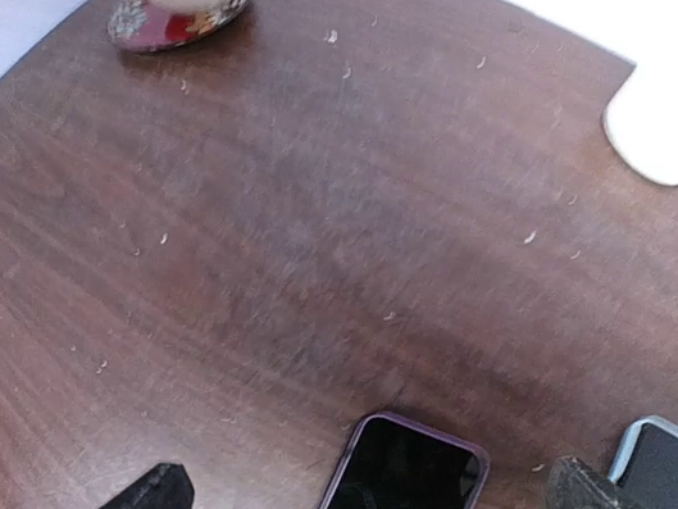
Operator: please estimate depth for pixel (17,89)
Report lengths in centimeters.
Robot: Roughly 37.2 cm from the viewpoint.
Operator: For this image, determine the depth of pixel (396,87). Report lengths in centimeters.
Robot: The depth is 34.0 cm.
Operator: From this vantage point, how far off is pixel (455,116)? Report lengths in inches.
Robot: Maybe 12.9 in.
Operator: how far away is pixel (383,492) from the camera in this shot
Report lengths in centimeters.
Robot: About 20.3 cm.
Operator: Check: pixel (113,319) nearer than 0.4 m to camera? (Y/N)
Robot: Y
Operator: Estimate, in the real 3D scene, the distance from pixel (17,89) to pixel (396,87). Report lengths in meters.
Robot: Roughly 0.413 m.
